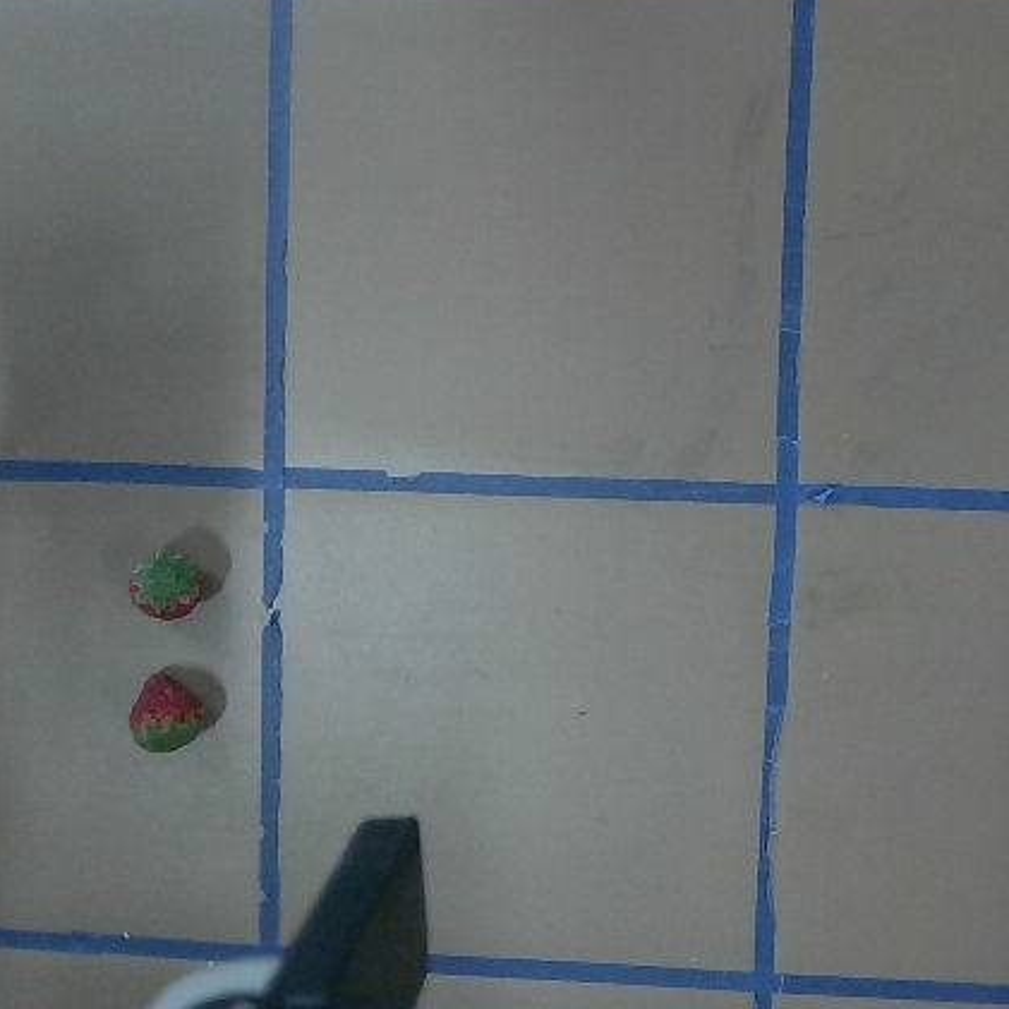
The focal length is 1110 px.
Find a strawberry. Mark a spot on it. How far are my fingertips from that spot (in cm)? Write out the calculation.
Where the fingertips would meet: at (754, 838), depth ≈ 16.0 cm
Strawberry: at (168, 715), depth ≈ 51.8 cm
Forward = object depth - fingertip depth = 51.8 - 16.0 = 35.8 cm
Right of the fingertips ≈ -24.6 cm
Down from the fingertips ≈ 7.2 cm
Total distance = sqrt(forward^2 + right^2 + down^2) = sqrt(35.8^2 + (-24.6)^2 + 7.2^2) = 44.0 cm
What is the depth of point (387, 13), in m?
0.52
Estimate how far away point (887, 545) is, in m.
0.52
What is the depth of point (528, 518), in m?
0.53
